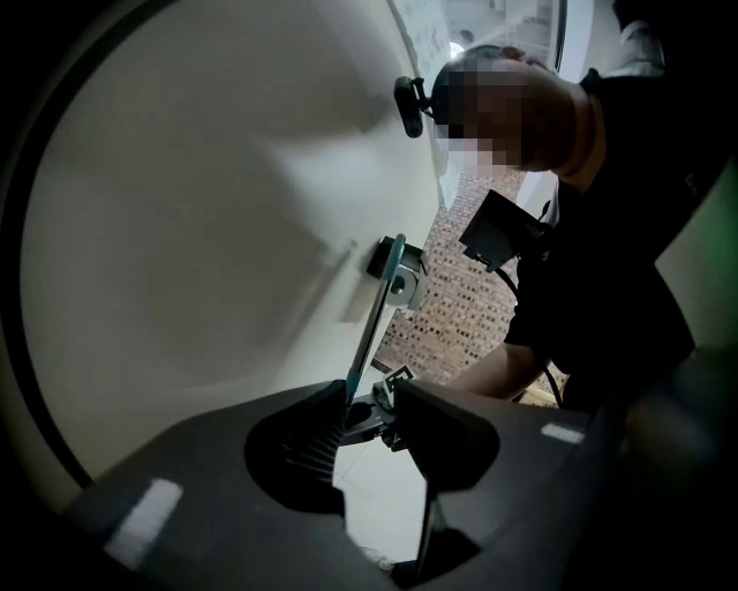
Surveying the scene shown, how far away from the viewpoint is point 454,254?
6.921 ft

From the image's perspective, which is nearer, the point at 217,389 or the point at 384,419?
the point at 217,389

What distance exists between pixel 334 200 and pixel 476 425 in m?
0.279

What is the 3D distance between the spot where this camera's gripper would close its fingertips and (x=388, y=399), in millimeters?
222

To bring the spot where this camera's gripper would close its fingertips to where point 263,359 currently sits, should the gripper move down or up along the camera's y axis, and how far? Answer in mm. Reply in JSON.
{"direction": "down", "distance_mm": 55}

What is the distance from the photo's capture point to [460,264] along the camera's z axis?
2061 mm

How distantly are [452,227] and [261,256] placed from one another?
8.239 feet

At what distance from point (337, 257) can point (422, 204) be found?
1.308 ft

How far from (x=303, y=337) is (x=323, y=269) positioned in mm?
139

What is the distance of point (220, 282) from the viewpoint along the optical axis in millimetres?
155

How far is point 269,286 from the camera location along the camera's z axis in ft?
0.692

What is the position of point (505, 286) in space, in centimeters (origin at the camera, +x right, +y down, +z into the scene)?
(167.0, -8.6, 179.9)

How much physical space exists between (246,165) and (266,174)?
0.024m

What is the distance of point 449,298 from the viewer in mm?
2064

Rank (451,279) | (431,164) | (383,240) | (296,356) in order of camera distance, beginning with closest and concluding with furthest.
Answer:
(296,356) → (383,240) → (431,164) → (451,279)

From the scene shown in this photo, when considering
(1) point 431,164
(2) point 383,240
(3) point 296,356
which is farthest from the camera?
(1) point 431,164

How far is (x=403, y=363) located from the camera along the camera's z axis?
2170 mm

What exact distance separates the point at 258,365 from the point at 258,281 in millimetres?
150

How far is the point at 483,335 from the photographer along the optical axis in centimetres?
182.9

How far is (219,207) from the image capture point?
0.124 m

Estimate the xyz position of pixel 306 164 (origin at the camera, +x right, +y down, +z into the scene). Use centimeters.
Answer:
(-7.5, -15.6, 17.4)

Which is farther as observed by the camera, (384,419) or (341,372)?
(341,372)

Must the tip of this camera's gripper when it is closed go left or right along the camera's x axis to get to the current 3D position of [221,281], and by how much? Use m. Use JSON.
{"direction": "left", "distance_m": 0.168}

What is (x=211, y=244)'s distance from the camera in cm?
13.3

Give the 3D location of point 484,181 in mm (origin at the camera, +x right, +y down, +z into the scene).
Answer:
(1731, -1672, 2038)

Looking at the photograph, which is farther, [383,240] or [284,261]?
[383,240]

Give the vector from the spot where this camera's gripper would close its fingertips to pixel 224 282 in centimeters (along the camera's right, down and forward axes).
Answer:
(-16.7, -6.6, 4.9)
